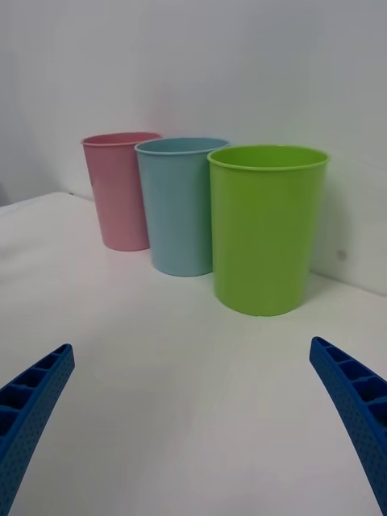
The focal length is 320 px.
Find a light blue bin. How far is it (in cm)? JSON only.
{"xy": [175, 183], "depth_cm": 49.7}
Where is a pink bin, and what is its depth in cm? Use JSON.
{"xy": [113, 169], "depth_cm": 59.2}
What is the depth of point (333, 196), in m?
0.502
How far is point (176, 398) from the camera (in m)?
0.356
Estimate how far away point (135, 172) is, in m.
0.596
